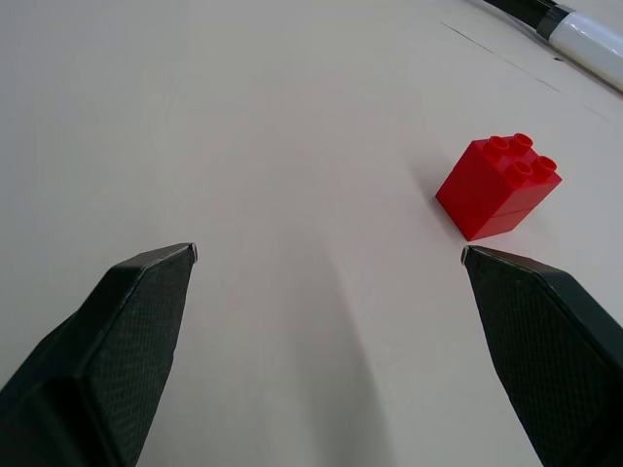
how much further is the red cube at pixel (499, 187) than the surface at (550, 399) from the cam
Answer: 100 millimetres
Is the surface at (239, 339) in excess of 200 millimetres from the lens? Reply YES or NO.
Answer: NO
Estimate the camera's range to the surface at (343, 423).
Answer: 118 millimetres
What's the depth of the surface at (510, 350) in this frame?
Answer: 77 millimetres
